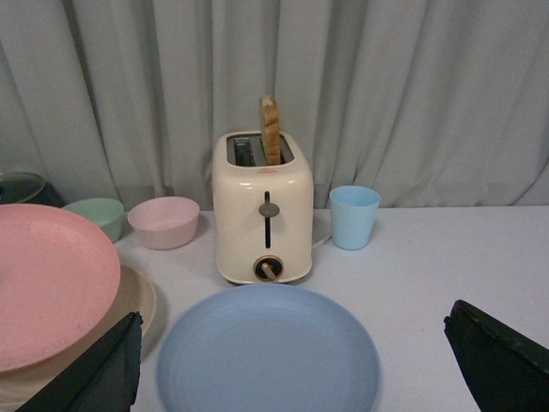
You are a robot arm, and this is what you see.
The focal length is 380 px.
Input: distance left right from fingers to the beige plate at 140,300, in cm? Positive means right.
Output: -15.0
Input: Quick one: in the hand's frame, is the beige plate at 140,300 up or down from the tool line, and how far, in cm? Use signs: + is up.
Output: -25.3
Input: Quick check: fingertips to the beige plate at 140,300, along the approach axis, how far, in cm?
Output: 29.9
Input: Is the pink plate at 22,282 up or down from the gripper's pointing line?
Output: down
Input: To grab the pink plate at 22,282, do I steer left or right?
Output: left
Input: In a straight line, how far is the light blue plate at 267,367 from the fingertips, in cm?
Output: 32.4
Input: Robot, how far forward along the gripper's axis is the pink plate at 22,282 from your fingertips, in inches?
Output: 10.1
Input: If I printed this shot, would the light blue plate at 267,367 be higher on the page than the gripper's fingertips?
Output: no
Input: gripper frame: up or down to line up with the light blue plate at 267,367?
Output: down
